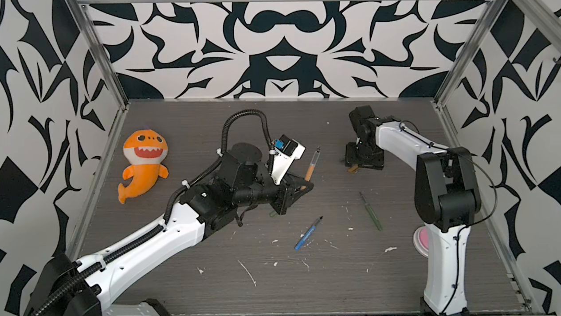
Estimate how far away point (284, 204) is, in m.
0.650
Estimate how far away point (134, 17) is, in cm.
103.8
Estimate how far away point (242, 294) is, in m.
0.820
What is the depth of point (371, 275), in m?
0.852
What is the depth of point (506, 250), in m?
0.942
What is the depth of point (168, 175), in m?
1.033
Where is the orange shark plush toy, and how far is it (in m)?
(145, 150), 0.988 m
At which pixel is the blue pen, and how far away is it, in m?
(308, 233), 0.912 m
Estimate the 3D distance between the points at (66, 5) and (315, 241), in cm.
97.0
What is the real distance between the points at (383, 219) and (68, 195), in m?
0.888
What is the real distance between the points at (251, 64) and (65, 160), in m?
0.647
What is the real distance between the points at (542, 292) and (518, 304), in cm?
7.7
